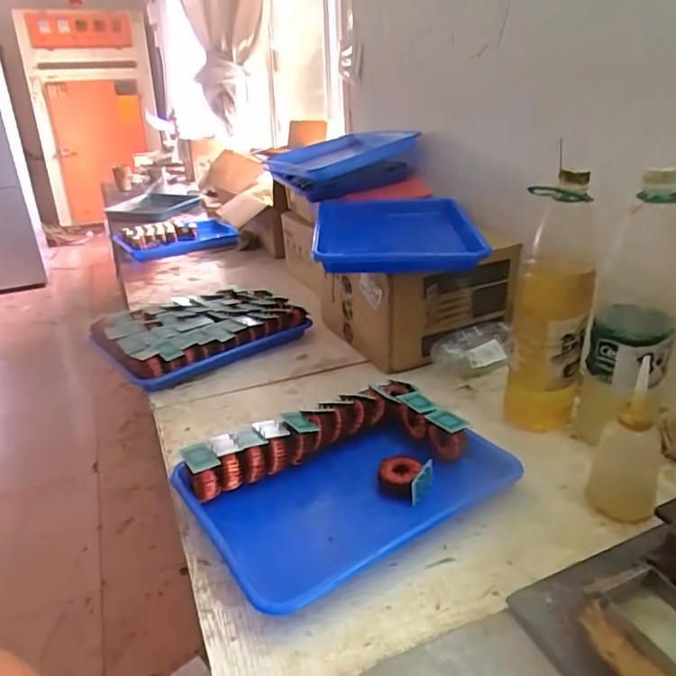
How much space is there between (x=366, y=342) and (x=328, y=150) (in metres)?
0.678

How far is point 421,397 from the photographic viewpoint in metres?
0.710

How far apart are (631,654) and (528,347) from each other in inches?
14.57

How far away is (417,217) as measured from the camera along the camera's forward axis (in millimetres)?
1053

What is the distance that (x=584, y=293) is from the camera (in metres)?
0.641

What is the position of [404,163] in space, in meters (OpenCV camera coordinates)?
(0.139, -0.365, 1.171)

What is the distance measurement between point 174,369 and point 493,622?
22.67 inches

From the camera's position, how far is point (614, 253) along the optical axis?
0.623 m

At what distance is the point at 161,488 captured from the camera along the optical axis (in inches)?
72.48

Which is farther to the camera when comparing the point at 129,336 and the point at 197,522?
the point at 129,336

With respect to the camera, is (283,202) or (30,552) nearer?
(283,202)

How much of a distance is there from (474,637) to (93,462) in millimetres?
1827

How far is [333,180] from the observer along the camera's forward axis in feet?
3.634

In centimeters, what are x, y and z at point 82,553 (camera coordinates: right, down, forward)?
(-73.3, 61.9, 160.3)

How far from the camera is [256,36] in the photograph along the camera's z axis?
2.512 meters

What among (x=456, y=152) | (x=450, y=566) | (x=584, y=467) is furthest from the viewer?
(x=456, y=152)

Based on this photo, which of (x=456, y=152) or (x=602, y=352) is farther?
(x=456, y=152)

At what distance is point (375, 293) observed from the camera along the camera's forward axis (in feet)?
2.801

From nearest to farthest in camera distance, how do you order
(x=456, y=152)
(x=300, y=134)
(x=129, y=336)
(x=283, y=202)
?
(x=129, y=336), (x=456, y=152), (x=283, y=202), (x=300, y=134)

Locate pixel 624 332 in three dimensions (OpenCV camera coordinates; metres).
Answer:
(0.315, -0.006, 0.616)

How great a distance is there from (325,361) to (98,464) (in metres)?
1.358

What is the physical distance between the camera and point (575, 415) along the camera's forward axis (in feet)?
2.469

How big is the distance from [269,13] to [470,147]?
1654mm
